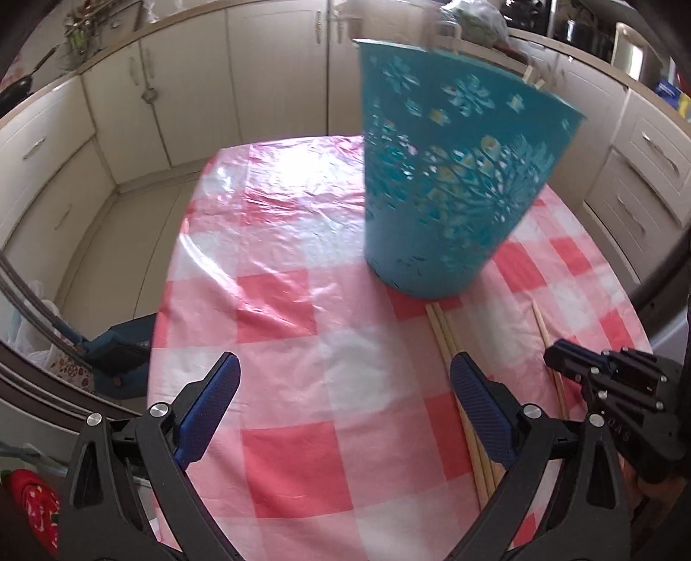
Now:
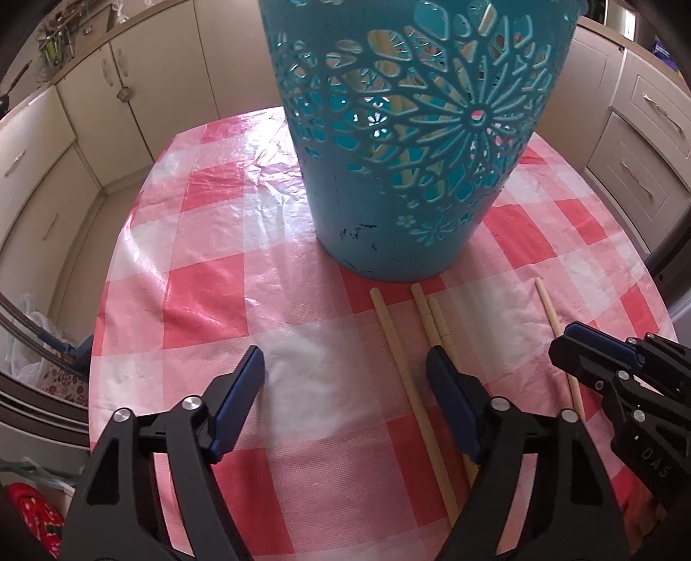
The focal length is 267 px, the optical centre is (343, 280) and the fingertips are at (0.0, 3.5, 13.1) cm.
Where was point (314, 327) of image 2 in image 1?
[369, 329]
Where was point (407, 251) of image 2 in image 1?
[441, 278]
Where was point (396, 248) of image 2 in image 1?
[434, 275]
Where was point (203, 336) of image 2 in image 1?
[277, 334]
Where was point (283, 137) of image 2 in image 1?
[327, 169]
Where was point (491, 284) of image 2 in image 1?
[495, 303]
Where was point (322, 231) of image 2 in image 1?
[378, 259]
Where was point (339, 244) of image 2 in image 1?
[391, 269]
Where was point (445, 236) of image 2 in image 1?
[467, 268]
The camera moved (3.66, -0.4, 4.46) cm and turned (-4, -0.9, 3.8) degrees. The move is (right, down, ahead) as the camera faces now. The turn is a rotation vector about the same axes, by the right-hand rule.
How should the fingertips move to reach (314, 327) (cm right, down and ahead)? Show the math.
Same point in image 1: (369, 329)
Lens distortion: small
Without the rotation = (369, 329) rotated by (4, 0.9, -3.8) degrees = (376, 308)
Parallax in x = 376 - 314 = 62 px
Pixels from centre = 376 - 343 = 33 px
Depth = (focal length × move right - pixels from centre × move ahead) / parallax = (267 × 3.66 - 33 × 4.46) / 62 = (977.22 - 147.18) / 62 = 830.04 / 62 = 13.4 cm
Right of the camera = (x - centre x) × depth / focal length = (314 - 343) × 13.4 / 267 = -1.5 cm
Down from the camera = (y - centre y) × depth / focal length = (327 - 280) × 13.4 / 267 = 2.4 cm
Offset = (right, down, depth) - fingertips = (-1.5, 2.4, 13.4) - (0.0, 3.5, 13.1) = (-1.5, -1.1, 0.3) cm
Between the fingers? maybe
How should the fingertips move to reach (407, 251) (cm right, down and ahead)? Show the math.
Same point in image 1: (441, 278)
Lens distortion: too large to triangulate
Depth ≈ 11.9 cm
Right of the camera = (x - centre x) × depth / focal length = (407 - 343) × 11.9 / 267 = 2.9 cm
Down from the camera = (y - centre y) × depth / focal length = (251 - 280) × 11.9 / 267 = -1.3 cm
Offset = (right, down, depth) - fingertips = (2.9, -1.3, 11.9) - (0.0, 3.5, 13.1) = (2.9, -4.8, -1.2) cm
Between the fingers? no
